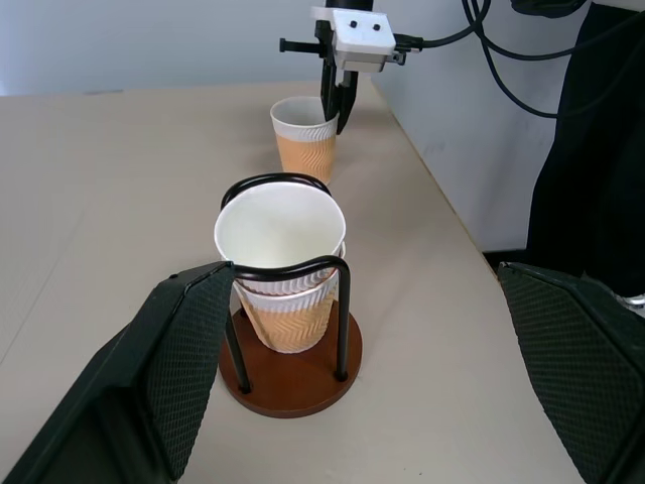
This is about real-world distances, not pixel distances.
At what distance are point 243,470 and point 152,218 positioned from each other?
0.27m

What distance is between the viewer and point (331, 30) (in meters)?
0.32

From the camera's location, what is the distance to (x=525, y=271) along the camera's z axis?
90 mm

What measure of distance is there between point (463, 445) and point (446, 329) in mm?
85

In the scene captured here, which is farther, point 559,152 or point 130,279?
point 559,152

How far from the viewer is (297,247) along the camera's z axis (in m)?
0.27

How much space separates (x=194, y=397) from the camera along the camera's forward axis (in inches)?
3.03

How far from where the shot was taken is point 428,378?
27.4 cm

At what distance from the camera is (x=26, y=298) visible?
0.32 meters

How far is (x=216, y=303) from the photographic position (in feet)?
0.30

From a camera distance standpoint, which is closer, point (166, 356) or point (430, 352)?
point (166, 356)

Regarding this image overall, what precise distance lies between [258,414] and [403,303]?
0.14m

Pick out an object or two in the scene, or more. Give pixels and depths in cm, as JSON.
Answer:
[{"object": "loose cup", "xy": [304, 141], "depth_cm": 39.4}]

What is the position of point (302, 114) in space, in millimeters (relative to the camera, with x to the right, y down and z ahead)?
(-21, -140, 422)

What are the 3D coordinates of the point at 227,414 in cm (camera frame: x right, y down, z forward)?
(-6.2, 11.0, 25.4)

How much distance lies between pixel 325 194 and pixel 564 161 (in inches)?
25.94

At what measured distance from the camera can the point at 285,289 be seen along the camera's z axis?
0.663ft

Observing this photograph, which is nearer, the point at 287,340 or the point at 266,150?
the point at 287,340
